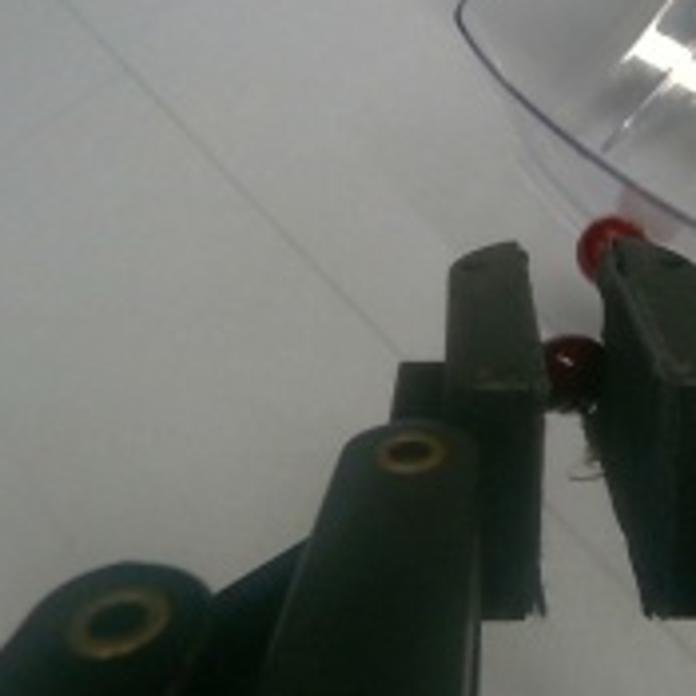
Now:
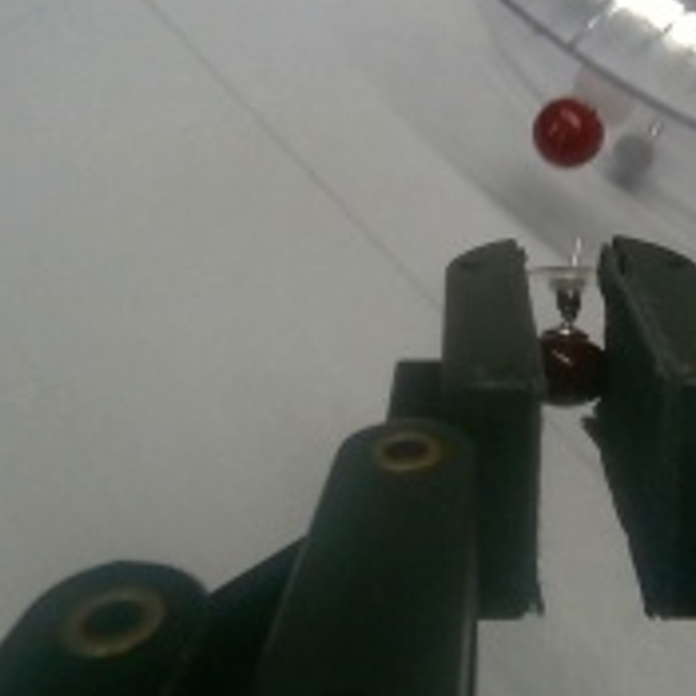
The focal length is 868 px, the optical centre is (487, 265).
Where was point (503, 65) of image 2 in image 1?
[537, 172]
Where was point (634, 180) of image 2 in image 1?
hidden
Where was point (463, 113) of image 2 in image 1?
[496, 221]
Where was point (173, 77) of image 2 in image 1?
[191, 187]
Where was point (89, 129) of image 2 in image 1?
[105, 245]
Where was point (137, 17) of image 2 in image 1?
[153, 124]
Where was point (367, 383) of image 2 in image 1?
hidden
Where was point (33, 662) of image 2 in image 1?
on the gripper
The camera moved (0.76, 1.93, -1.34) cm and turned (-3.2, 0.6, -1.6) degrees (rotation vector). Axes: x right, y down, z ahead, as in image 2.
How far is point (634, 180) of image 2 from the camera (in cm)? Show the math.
Same point in image 1: hidden, so can't triangulate
Depth by eye ~ 23.8 cm
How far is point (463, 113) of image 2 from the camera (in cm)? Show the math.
Same point in image 1: (496, 221)
Lens distortion: small
Corrected for the turn = (496, 221) rotated by (3.2, -0.6, 1.6) degrees = (489, 172)
Shift in y = 172 - 113 = 59 px
Pixels from centre = 172 - 265 = -93 px
Depth = (focal length * move down - pixels from centre * move ahead) / shift = (868 * 1.93 - (-93) * (-1.34)) / 59 = (1675.24 - 124.62) / 59 = 1550.62 / 59 = 26.3 cm
